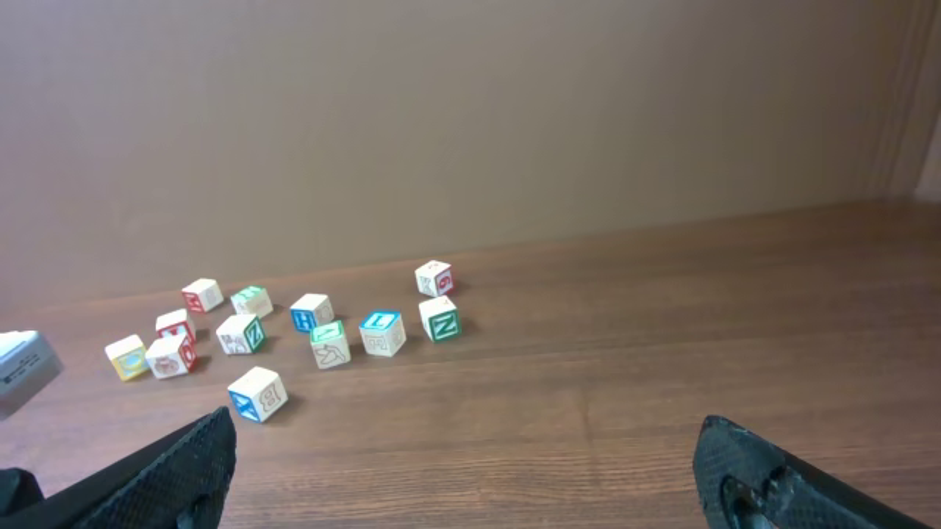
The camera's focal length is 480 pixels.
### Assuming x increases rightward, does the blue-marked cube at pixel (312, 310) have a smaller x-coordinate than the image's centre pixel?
yes

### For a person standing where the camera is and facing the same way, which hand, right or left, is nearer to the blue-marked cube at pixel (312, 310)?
left

